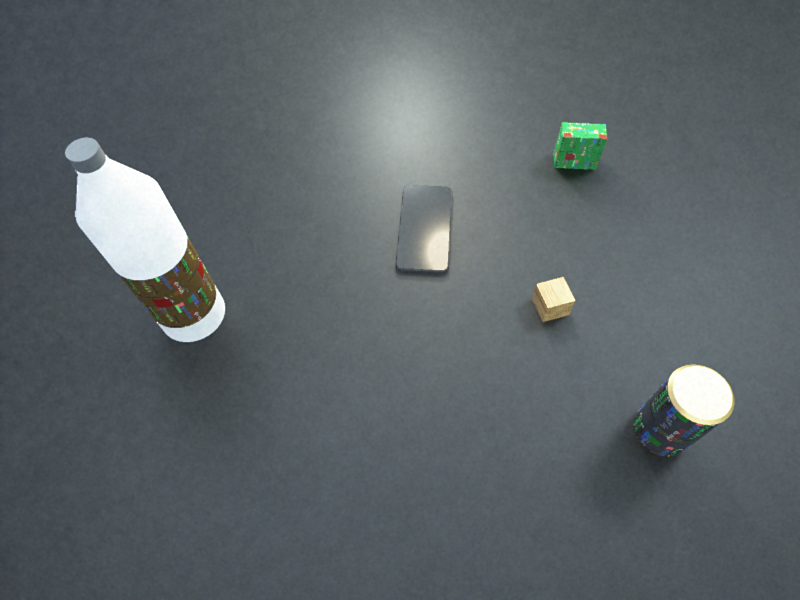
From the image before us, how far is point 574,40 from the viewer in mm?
1083

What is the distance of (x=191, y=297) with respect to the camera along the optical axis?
2.370 ft

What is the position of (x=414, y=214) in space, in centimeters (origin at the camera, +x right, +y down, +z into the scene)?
(2.1, -12.7, 88.1)

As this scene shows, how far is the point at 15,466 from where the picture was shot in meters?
0.71

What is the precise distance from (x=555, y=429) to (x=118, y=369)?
56.2cm

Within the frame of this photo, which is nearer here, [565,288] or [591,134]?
[565,288]

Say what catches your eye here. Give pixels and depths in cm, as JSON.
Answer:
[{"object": "block", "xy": [553, 299], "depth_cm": 76.7}, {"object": "phone", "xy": [424, 229], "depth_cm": 86.7}]

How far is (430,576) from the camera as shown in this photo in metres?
0.64

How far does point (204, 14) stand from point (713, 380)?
1.09 m

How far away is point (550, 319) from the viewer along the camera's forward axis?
793 mm

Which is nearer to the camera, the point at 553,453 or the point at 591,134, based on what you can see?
the point at 553,453

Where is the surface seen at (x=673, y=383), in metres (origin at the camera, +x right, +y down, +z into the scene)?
(0.283, 0.087, 0.616)

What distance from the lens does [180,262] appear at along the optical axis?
2.212 feet

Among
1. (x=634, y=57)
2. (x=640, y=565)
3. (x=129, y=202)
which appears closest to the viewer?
(x=129, y=202)

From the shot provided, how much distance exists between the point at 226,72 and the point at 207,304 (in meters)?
0.52

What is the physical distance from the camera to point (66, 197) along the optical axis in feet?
3.04

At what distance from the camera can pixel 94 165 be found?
550mm

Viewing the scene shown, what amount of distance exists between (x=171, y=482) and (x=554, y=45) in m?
0.95
